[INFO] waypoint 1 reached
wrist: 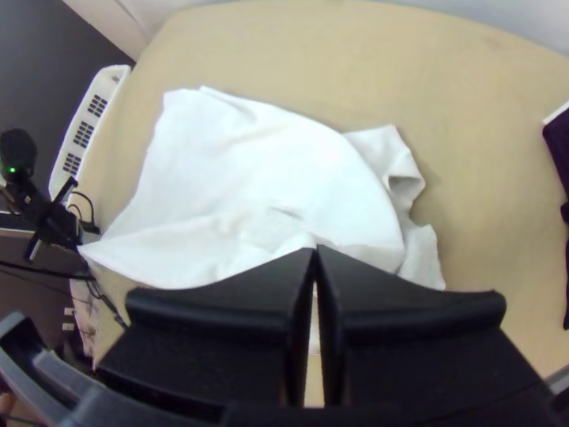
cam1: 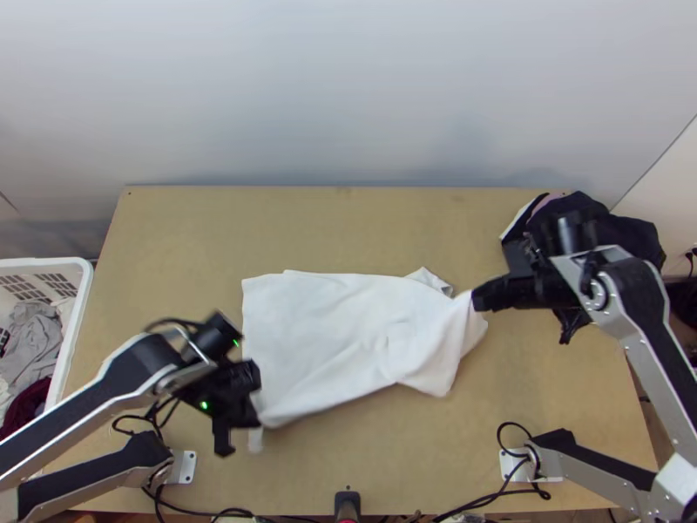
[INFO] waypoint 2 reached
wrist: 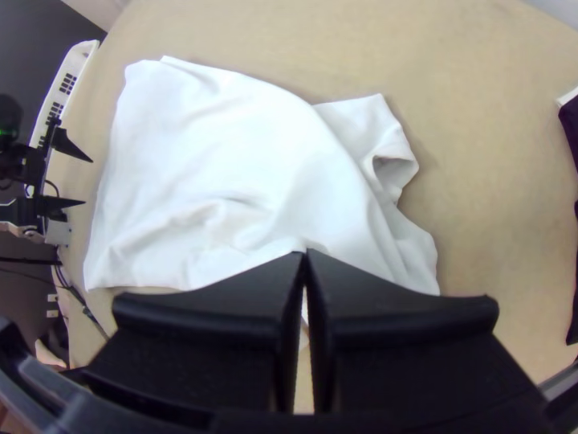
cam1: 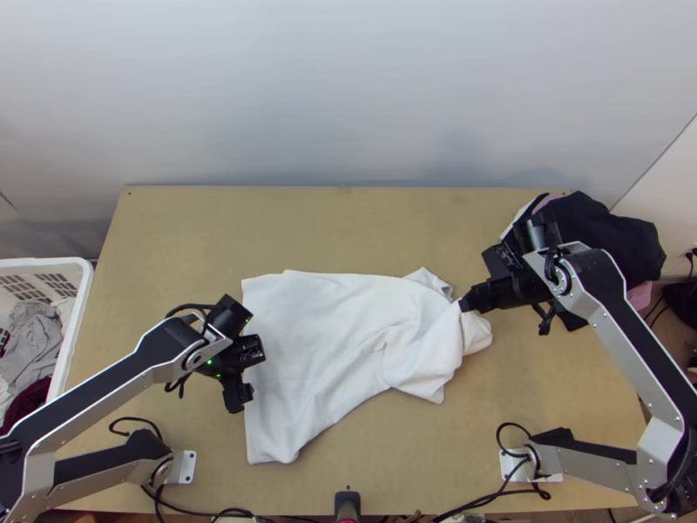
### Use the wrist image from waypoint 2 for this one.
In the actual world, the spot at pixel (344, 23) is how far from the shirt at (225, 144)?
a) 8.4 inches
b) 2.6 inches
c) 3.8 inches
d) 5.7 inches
a) 8.4 inches

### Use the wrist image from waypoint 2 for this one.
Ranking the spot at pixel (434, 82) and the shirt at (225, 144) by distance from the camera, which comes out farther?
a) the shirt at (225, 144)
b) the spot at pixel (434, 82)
a) the shirt at (225, 144)

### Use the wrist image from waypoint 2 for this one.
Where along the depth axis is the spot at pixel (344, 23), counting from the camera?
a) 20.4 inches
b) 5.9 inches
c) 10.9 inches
c) 10.9 inches

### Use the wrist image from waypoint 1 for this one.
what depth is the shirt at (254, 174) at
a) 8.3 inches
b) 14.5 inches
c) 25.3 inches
b) 14.5 inches

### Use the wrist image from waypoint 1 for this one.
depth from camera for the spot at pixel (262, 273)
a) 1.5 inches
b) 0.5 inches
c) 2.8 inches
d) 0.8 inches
c) 2.8 inches

